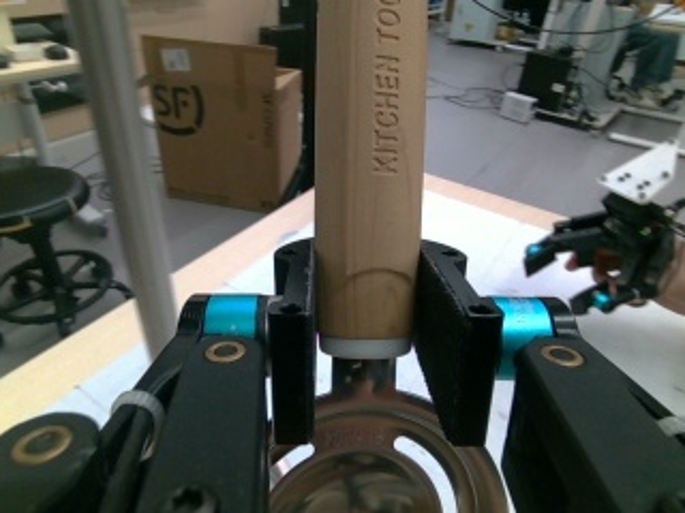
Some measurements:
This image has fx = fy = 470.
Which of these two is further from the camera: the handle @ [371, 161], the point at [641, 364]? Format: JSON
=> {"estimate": "point at [641, 364]"}
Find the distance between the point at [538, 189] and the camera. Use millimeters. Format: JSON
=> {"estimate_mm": 2334}
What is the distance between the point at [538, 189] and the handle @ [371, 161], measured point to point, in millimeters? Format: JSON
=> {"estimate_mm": 2468}
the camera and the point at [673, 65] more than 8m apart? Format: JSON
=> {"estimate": false}
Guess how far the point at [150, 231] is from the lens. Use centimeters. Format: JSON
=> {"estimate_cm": 19.5}
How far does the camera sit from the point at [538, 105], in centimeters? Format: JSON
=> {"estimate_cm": 316.3}
